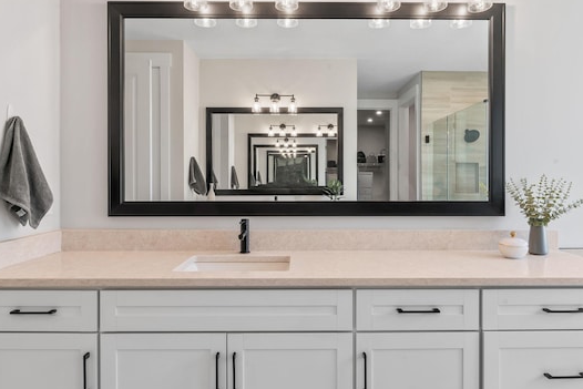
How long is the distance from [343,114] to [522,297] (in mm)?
1125

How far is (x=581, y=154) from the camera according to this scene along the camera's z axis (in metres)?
2.04

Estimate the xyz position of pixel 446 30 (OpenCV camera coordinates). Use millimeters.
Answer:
(779, -826, 2032)

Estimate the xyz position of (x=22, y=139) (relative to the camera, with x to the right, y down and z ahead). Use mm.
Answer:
(-1105, -229, 1722)

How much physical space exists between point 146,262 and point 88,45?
1.14 meters

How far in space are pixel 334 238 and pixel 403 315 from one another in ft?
2.13

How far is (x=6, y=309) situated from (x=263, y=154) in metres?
1.20

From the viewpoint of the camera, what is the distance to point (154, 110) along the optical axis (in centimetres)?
206

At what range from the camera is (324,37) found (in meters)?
2.05

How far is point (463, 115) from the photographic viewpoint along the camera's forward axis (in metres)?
2.03

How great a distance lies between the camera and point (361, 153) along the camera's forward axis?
2042 mm

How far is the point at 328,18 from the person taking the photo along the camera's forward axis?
2036mm

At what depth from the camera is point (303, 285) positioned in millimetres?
1480

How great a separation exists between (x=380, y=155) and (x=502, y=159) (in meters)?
0.62

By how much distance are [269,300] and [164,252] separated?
775mm

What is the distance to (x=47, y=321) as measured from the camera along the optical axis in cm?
150

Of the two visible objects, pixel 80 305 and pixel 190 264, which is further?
pixel 190 264

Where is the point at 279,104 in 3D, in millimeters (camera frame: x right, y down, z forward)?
(-57, -452, 2062)

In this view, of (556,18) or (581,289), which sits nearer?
(581,289)

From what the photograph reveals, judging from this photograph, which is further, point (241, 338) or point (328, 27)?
point (328, 27)

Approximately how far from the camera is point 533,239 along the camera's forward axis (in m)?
1.90
